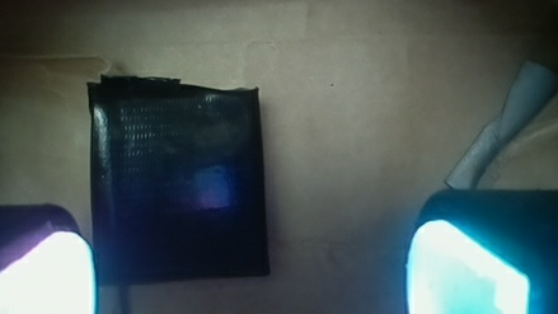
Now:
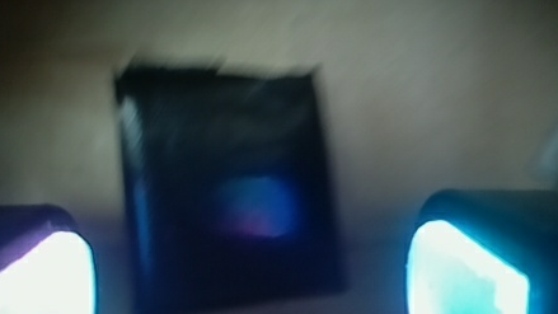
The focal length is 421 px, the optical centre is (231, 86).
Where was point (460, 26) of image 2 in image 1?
[390, 58]
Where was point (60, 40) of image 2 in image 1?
[50, 50]
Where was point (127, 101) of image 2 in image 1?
[97, 105]
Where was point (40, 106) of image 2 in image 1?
[29, 105]
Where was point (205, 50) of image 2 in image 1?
[172, 66]
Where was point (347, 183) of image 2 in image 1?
[285, 185]
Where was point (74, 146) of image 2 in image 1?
[56, 141]
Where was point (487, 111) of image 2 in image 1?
[408, 131]
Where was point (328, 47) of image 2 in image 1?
[276, 70]
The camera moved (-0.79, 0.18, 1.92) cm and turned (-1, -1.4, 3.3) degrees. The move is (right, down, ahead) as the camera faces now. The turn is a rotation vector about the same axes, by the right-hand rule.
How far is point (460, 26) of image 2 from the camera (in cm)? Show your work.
Same point in image 1: (390, 58)
Lens distortion: too large to triangulate
Depth ~ 10.3 cm
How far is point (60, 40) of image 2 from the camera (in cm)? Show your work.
Same point in image 1: (50, 50)
Lens distortion: small
Without the rotation = (50, 50) rotated by (1, 1.4, -3.3) degrees = (60, 53)
Disparity in y = 53 - 40 = 13 px
Pixels from centre = 53 - 86 = -33 px
Depth = (focal length * move down - pixels from centre * move ahead) / disparity = (421 * 0.18 - (-33) * 1.92) / 13 = (75.78 - (-63.36)) / 13 = 139.14 / 13 = 10.7 cm
